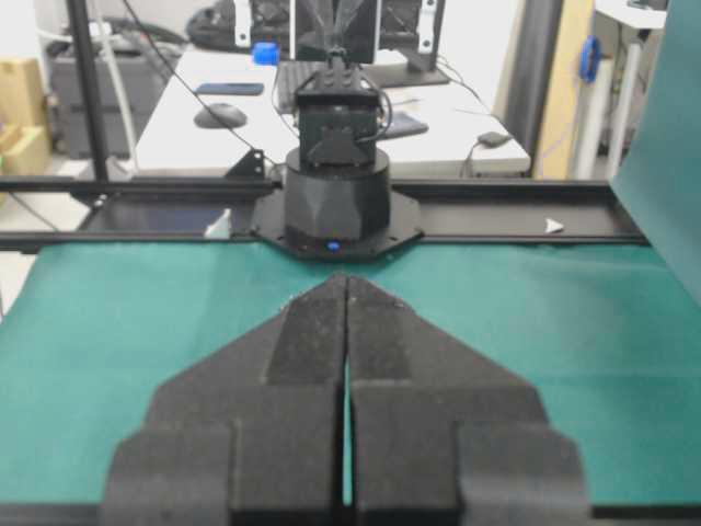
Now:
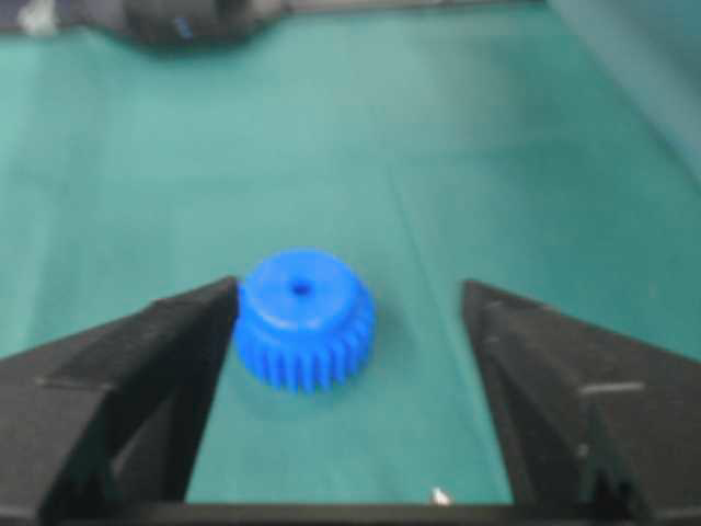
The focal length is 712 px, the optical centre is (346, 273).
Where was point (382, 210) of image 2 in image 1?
hidden
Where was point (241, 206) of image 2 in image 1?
hidden
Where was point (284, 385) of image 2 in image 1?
out of view
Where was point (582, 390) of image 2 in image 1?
on the gripper
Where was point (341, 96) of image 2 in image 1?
[462, 311]
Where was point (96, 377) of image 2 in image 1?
on the gripper
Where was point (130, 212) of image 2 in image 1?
hidden
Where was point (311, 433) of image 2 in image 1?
out of view
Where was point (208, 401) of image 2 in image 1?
on the gripper
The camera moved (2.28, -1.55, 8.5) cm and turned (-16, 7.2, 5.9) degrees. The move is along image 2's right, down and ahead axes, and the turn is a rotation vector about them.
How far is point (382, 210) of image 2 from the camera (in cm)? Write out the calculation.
Same point in image 1: hidden, so can't triangulate
Depth by eye ≈ 50.1 cm
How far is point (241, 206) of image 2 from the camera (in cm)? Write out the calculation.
Same point in image 1: hidden, so can't triangulate
Depth by eye ≈ 50.3 cm
